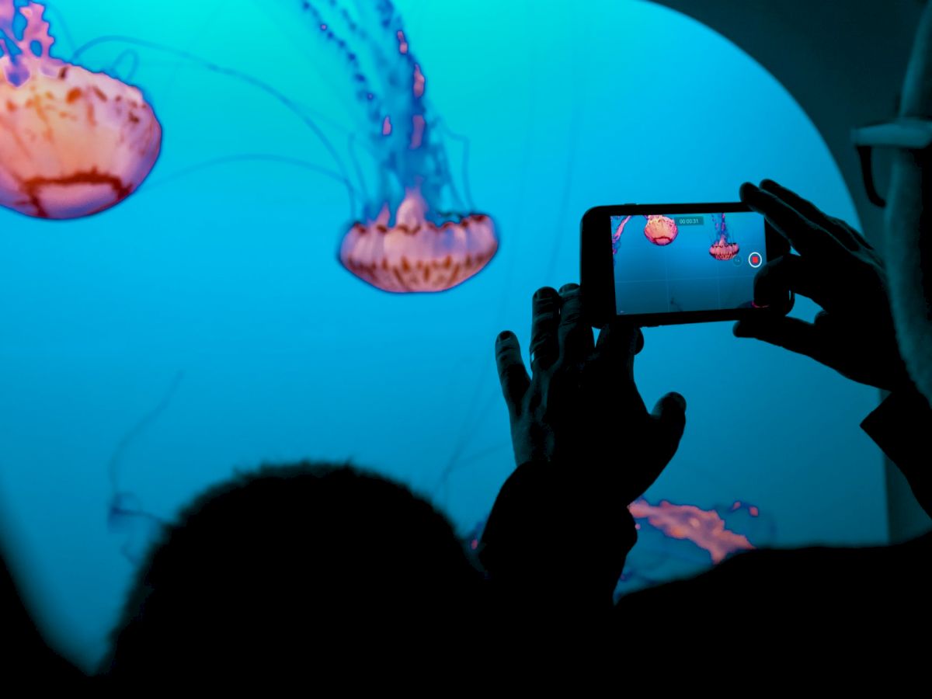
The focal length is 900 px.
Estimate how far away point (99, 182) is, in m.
0.83
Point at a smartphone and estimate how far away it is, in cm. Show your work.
Location: (675, 262)
Endpoints: (582, 264), (788, 251)
Apparent size = sqrt((788 - 582)^2 + (264 - 251)^2) = 206 px
Actual size ≈ 14.9 cm
Distance from the camera = focal length * actual size / apparent size = 900 * 14.9 / 206 = 65.1 cm
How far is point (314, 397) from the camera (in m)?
0.84
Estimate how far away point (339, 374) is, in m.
0.85
